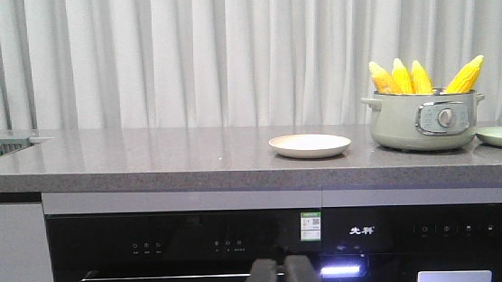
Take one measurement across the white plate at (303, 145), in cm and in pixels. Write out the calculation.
True size ≈ 19.0 cm
Edges: (271, 145), (348, 145)
Apparent size = 348 − 271 = 77 px
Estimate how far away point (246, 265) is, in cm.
97.8
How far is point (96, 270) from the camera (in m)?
0.971
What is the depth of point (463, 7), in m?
1.432
